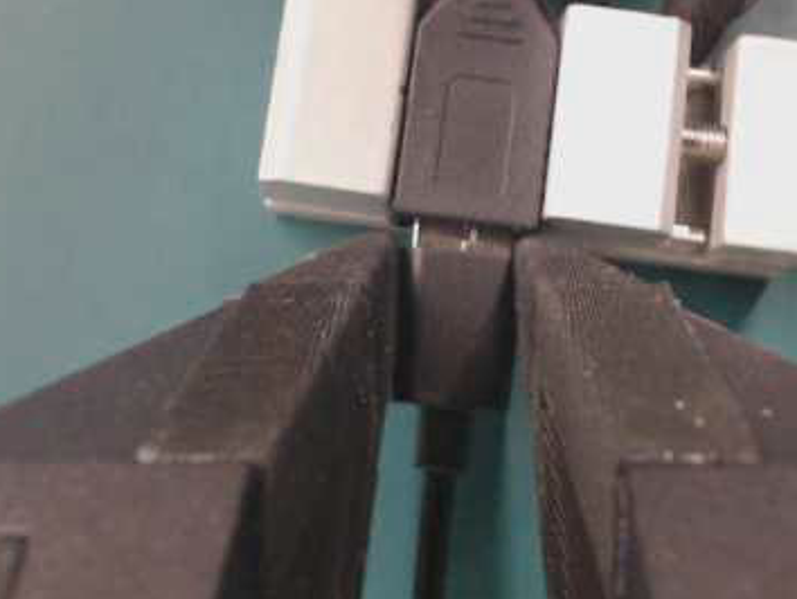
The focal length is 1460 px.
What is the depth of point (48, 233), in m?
0.175
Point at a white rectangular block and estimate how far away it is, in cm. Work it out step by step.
Location: (777, 84)
Endpoints: (764, 275), (779, 40)
Apparent size = √((779 - 764)² + (275 - 40)²) = 235 px
Real size ≈ 2.7 cm
Depth = focal length × real size / apparent size = 1460 × 2.7 / 235 = 16.8 cm
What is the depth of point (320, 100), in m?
0.155
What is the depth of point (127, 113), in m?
0.178
